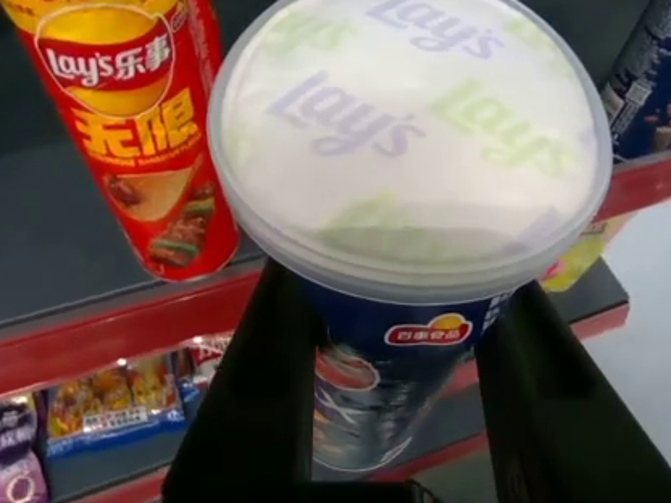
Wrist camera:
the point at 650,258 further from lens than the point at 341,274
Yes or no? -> Yes.
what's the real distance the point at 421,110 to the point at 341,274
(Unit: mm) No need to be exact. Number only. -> 28
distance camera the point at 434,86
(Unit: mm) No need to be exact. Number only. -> 78
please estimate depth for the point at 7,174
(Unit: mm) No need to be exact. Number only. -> 368
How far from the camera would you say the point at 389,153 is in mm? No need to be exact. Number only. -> 74
